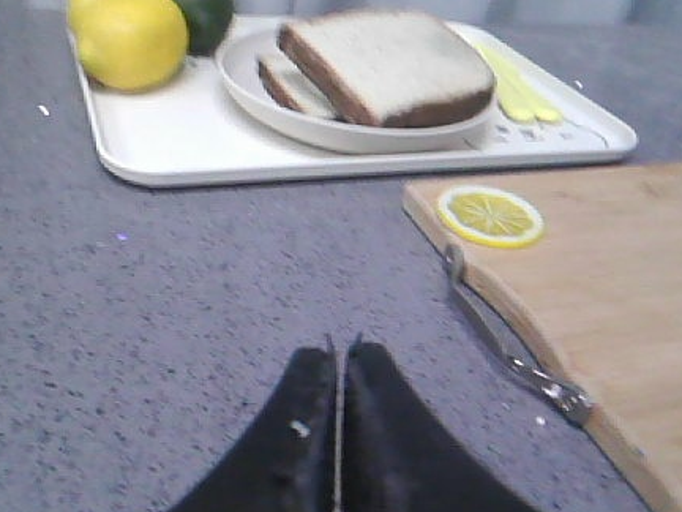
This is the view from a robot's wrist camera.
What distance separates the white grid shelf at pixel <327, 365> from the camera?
I don't see any white grid shelf in this image.
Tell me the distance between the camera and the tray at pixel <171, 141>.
Close to 482mm.
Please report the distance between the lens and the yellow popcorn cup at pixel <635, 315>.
I can't spot any yellow popcorn cup.
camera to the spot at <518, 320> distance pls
The depth is 358mm.
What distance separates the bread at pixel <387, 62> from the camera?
513mm from the camera.
